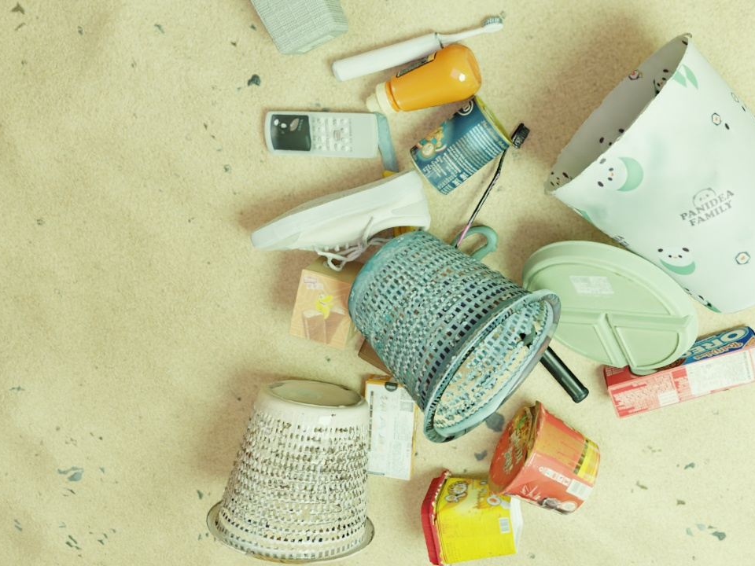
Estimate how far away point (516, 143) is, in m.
0.927
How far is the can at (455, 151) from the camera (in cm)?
90.5
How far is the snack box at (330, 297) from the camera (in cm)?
96.8
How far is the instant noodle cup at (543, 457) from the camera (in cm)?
98.7
